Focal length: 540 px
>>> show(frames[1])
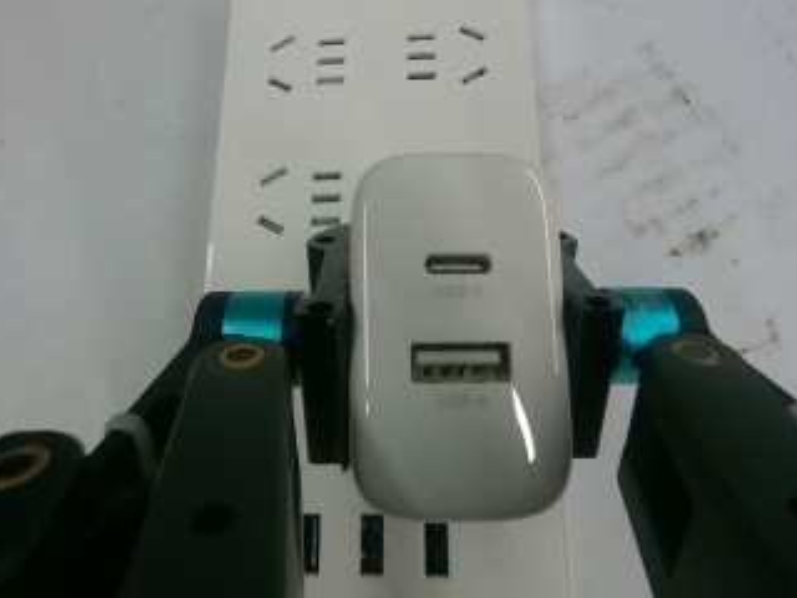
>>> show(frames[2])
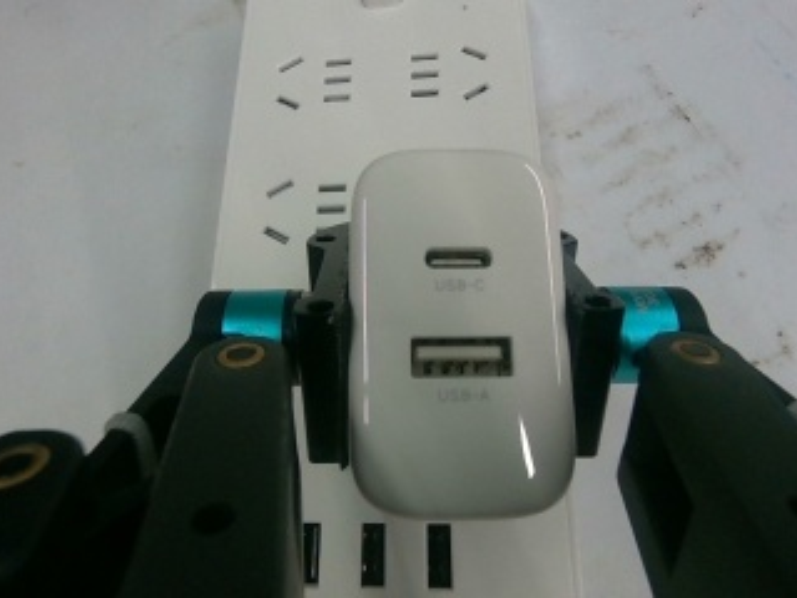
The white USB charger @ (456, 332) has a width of 0.034 m.
